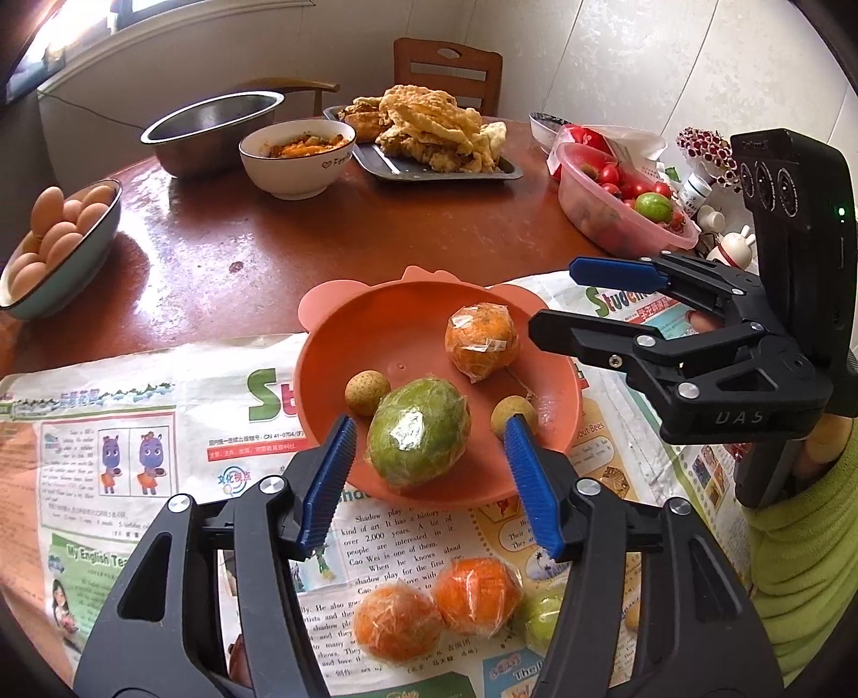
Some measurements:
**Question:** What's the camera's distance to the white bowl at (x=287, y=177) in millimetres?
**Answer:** 242 millimetres

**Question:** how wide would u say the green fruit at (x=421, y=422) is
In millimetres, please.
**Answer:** 49 millimetres

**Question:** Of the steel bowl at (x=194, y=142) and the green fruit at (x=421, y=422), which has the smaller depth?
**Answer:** The green fruit

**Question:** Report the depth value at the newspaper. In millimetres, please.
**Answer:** 150 millimetres

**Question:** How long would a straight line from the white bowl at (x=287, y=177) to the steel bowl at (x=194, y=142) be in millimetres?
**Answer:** 132 millimetres

